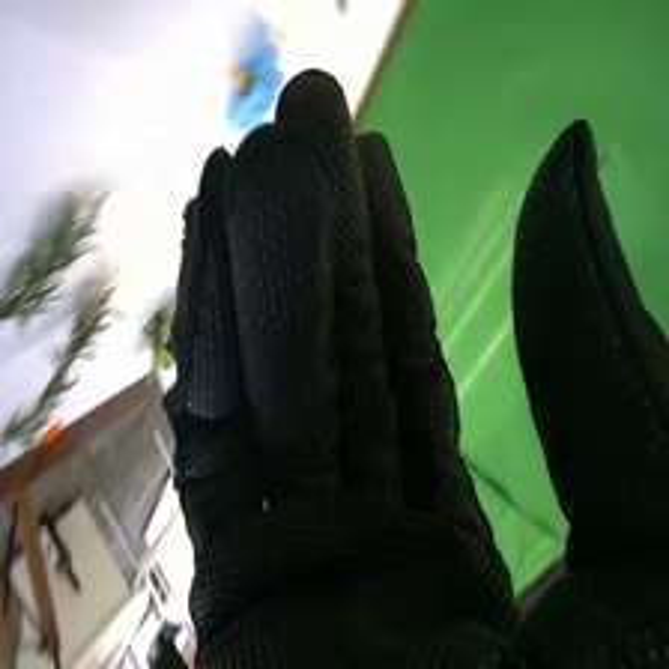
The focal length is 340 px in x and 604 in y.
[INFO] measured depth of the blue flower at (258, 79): 24 centimeters
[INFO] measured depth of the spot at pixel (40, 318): 19 centimeters
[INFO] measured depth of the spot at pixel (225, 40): 20 centimeters
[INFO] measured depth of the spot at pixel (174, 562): 278 centimeters
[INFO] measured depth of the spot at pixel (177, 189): 23 centimeters
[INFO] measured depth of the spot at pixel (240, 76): 23 centimeters
